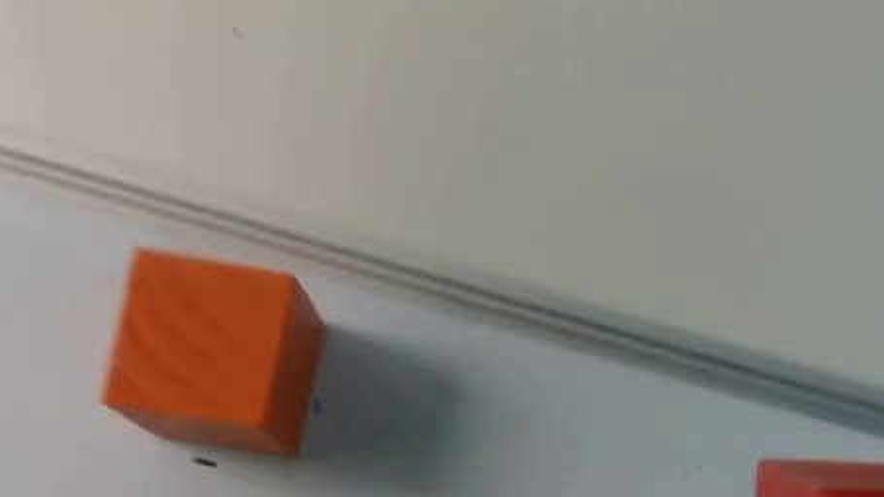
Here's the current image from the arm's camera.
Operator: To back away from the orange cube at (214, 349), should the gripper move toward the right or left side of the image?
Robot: Right
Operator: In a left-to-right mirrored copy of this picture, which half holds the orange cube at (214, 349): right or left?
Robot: Right
